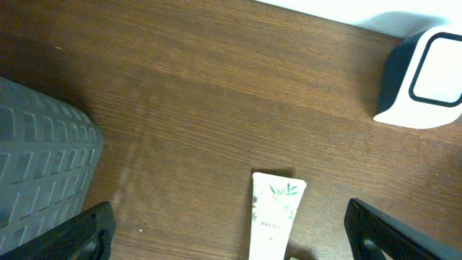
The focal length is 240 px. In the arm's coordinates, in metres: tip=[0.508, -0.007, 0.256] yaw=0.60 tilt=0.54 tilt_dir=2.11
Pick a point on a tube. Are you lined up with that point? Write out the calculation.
Tube: pixel (278, 191)
Where the gripper would land: (225, 167)
Gap right in the picture ≈ 0.076 m
Gap up in the picture ≈ -0.033 m
Picture right, in the arm's axes = (cos(yaw), sin(yaw)) = (cos(0.60), sin(0.60)) = (0.825, 0.565)
Picture up, in the arm's axes = (-sin(yaw), cos(yaw)) = (-0.565, 0.825)
Move = gap right * picture right + gap up * picture up = 0.076 * (0.825, 0.565) + (-0.033) * (-0.565, 0.825) = (0.081, 0.016) m
Target = tip + move = (0.508, -0.007) + (0.081, 0.016) = (0.589, 0.009) m
Distance to move = sqrt(0.081^2 + 0.016^2) = 0.083 m
Lined up (within 0.02 m)? 0.083 >= 0.02, so no
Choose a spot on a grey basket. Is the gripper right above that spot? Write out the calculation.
Grey basket: pixel (50, 136)
Where the gripper would land: (225, 167)
Gap right in the picture ≈ -0.162 m
Gap up in the picture ≈ 0.037 m
Picture right, in the arm's axes = (cos(yaw), sin(yaw)) = (cos(0.60), sin(0.60)) = (0.825, 0.565)
Picture up, in the arm's axes = (-sin(yaw), cos(yaw)) = (-0.565, 0.825)
Move = gap right * picture right + gap up * picture up = -0.162 * (0.825, 0.565) + 0.037 * (-0.565, 0.825) = (-0.155, -0.061) m
Target = tip + move = (0.508, -0.007) + (-0.155, -0.061) = (0.353, -0.068) m
Distance to move = sqrt((-0.155)^2 + (-0.061)^2) = 0.167 m
Lined up (within 0.02 m)? 0.167 >= 0.02, so no
